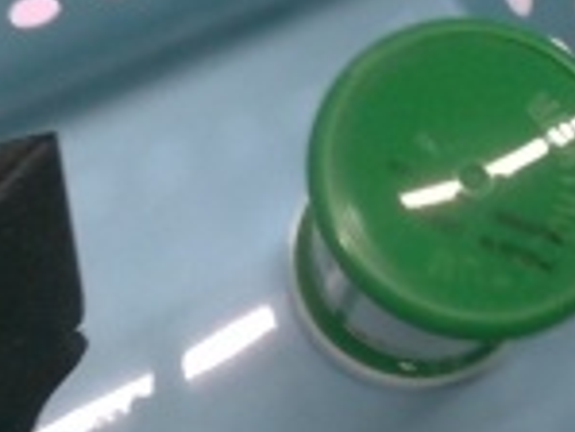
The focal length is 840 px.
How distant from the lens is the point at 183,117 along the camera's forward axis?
0.522 ft

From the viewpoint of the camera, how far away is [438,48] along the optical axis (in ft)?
0.337

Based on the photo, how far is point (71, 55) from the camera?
0.157m

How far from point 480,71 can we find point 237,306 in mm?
66

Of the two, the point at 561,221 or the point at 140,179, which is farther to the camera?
the point at 140,179

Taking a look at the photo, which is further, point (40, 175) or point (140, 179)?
point (140, 179)

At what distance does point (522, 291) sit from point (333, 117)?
30mm

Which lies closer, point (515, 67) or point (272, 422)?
point (515, 67)

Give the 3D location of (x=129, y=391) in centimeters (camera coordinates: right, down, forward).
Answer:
(-2.7, 3.0, 14.4)

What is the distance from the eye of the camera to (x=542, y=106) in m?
0.100

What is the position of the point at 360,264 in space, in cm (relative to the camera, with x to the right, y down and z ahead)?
(0.8, 0.6, 9.4)

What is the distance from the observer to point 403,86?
0.101 m

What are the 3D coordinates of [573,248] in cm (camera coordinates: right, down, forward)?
(3.3, 0.4, 9.4)

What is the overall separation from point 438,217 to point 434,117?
1.3 cm

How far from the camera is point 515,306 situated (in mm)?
92

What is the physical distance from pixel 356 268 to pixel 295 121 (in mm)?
69

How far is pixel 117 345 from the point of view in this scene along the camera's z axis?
0.147m

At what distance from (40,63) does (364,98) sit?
77mm

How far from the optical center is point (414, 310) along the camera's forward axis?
3.63 inches

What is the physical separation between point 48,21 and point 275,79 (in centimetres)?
4.1

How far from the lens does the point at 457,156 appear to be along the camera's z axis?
98mm
